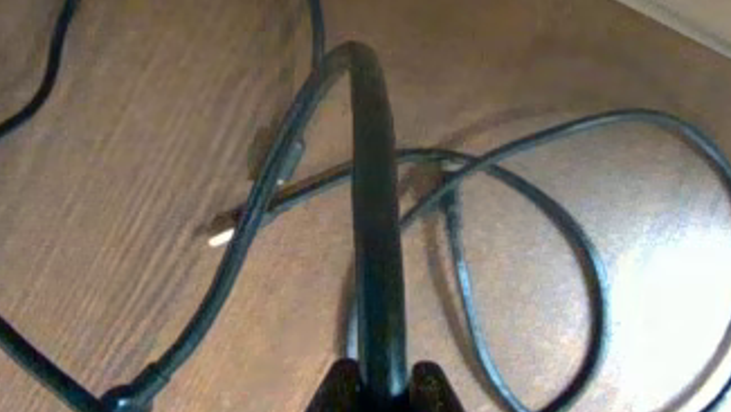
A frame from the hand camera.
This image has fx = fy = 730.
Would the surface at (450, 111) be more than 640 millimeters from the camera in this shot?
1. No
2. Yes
1. No
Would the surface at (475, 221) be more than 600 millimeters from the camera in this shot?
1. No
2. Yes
1. No
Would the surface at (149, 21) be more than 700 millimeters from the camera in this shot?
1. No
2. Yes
1. No
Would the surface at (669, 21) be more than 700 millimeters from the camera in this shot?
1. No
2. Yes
1. No
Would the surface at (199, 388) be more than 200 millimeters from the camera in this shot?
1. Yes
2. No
1. Yes
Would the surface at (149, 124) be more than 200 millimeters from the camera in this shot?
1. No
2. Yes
2. Yes
